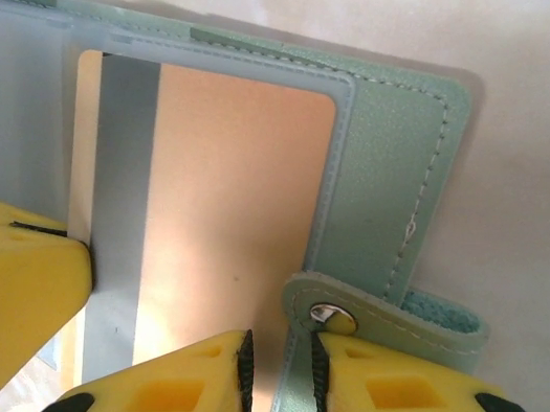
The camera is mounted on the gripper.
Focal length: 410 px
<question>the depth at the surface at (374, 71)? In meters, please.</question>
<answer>0.078 m.</answer>
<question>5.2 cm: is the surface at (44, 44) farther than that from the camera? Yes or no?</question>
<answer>Yes.</answer>
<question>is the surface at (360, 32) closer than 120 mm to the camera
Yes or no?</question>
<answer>Yes.</answer>
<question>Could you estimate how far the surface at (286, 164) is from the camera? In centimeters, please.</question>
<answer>8.3 cm.</answer>
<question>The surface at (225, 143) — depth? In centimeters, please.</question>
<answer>8.7 cm.</answer>
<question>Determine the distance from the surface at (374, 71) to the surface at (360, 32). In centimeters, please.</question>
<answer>0.8 cm.</answer>
